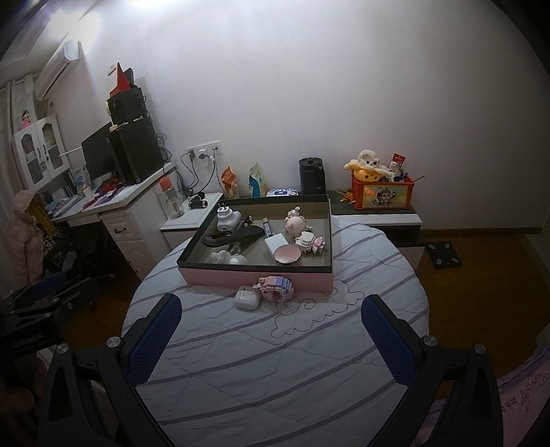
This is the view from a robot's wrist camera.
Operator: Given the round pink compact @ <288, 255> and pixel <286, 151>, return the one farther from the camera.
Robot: pixel <286, 151>
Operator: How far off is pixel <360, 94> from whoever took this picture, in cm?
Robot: ~96.0 cm
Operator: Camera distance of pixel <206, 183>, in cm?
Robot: ~141.0 cm
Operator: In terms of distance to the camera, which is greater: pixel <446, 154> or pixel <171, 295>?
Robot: pixel <446, 154>
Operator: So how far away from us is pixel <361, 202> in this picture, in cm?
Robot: ~107.1 cm
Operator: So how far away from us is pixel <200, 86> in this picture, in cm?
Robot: ~104.4 cm
